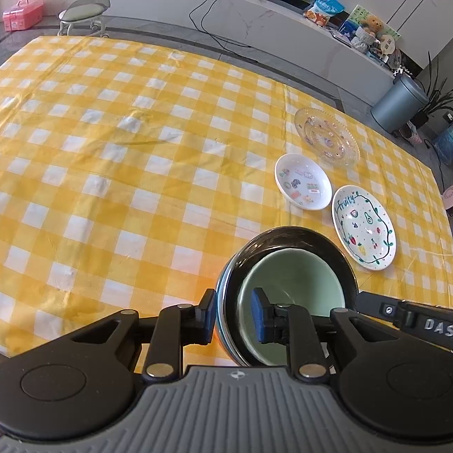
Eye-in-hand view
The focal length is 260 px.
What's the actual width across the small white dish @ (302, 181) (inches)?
Maybe 3.9 inches.
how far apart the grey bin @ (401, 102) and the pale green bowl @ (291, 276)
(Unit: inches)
Best guess: 68.5 inches.
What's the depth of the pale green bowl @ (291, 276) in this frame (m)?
Estimated at 0.201 metres.
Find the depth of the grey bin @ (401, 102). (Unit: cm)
The depth is 128.9 centimetres.
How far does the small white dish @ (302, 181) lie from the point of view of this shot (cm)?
The camera is 38.3 centimetres from the small white dish @ (302, 181).
